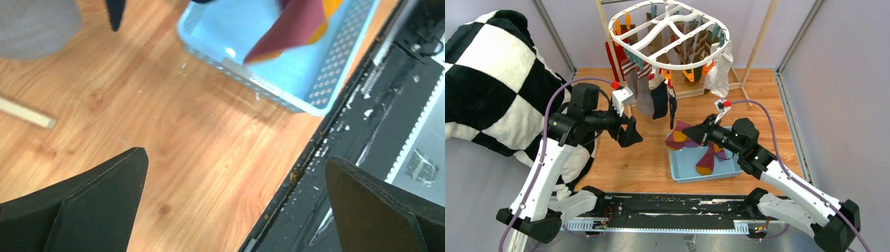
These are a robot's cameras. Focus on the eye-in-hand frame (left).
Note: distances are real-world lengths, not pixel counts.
distance the spot at column 434, row 105 and the spot at column 133, row 137 -> 48.2 centimeters.
distance the spot at column 11, row 84 and the spot at column 28, row 118 -> 5.8 centimeters.
distance the spot at column 425, row 241 and the spot at column 417, row 114 -> 50.8 centimeters.
Tell me whether the spot at column 133, row 137 is closer to the camera than the spot at column 426, row 184. (Y/N) -> Y.
From where this photo was taken, how far away is the spot at column 434, row 105? -> 50.2 centimeters.
